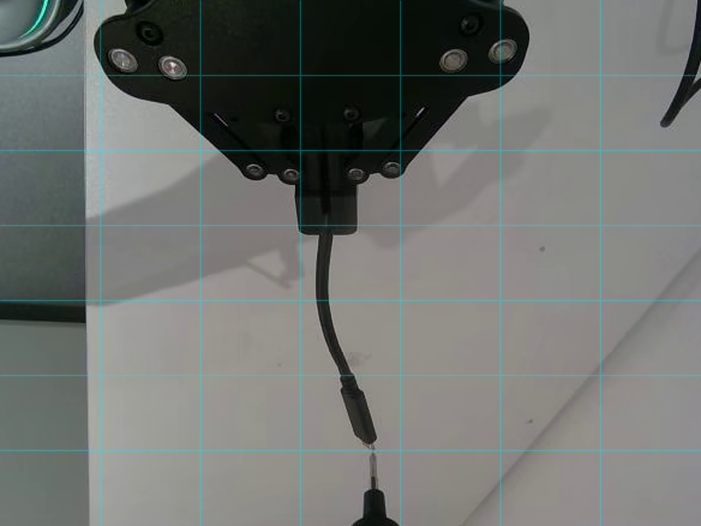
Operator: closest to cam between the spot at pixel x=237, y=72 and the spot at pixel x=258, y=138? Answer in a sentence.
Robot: Out of the spot at pixel x=237, y=72 and the spot at pixel x=258, y=138, closest to the camera is the spot at pixel x=237, y=72.
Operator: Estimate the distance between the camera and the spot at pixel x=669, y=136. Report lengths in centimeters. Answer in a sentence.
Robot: The spot at pixel x=669, y=136 sits 33.8 cm from the camera.
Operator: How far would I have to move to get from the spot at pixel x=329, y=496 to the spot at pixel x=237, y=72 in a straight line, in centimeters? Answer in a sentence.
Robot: A string stretched from the spot at pixel x=329, y=496 to the spot at pixel x=237, y=72 would measure 53.7 cm.
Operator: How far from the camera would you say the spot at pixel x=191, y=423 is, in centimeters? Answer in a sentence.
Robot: The camera is separated from the spot at pixel x=191, y=423 by 41.5 cm.
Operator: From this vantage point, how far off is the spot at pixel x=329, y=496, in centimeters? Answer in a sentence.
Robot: The spot at pixel x=329, y=496 is at a depth of 54.5 cm.
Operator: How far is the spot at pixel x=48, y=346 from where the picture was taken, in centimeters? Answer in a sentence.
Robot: From the lens, the spot at pixel x=48, y=346 is about 104.7 cm away.
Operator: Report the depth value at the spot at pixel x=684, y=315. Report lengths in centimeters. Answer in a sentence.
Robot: The spot at pixel x=684, y=315 is at a depth of 44.6 cm.
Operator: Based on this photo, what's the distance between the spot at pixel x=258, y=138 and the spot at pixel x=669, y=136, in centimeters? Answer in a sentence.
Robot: The spot at pixel x=669, y=136 lies at a distance from the spot at pixel x=258, y=138 of about 32.6 cm.
